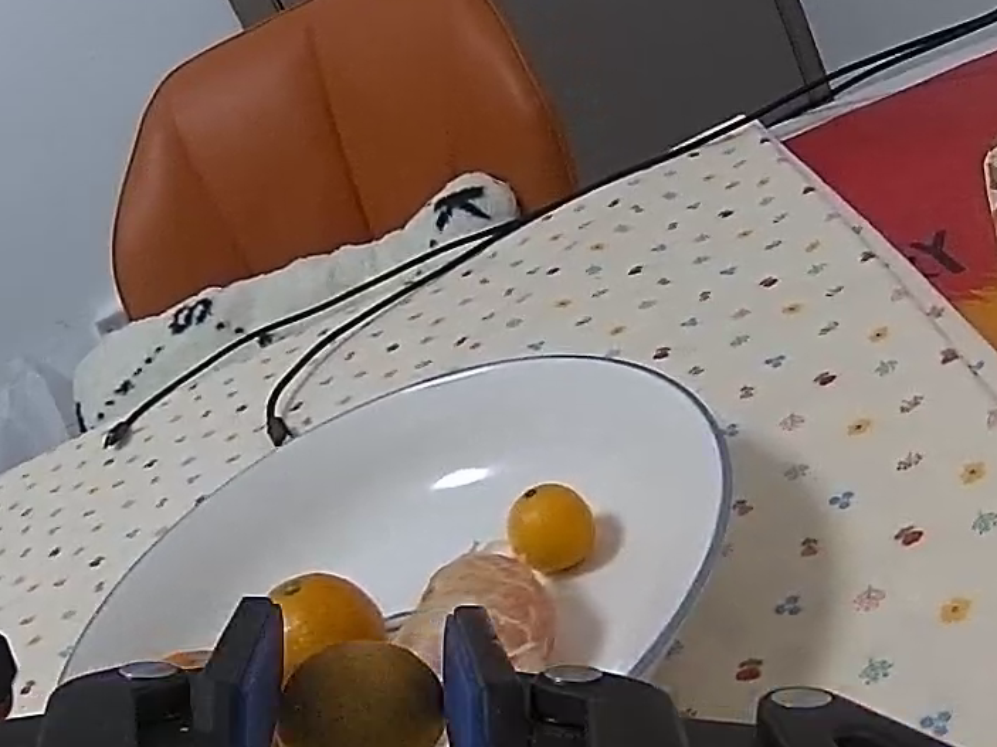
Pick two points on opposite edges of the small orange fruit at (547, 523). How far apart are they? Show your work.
Actual size ≈ 2.5 cm
Edges: (523, 493), (579, 564)
Apparent size = √((579 − 523)² + (564 − 493)²) = 90 px
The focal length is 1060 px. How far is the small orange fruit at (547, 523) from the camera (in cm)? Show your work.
Distance = focal length × actual size / apparent size = 1060 × 2.5 / 90 = 29.4 cm
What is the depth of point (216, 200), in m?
1.006
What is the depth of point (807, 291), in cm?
37.3
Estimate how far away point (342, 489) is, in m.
0.366
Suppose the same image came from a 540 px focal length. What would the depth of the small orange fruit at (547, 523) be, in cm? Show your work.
Distance = focal length × actual size / apparent size = 540 × 2.5 / 90 = 15.0 cm
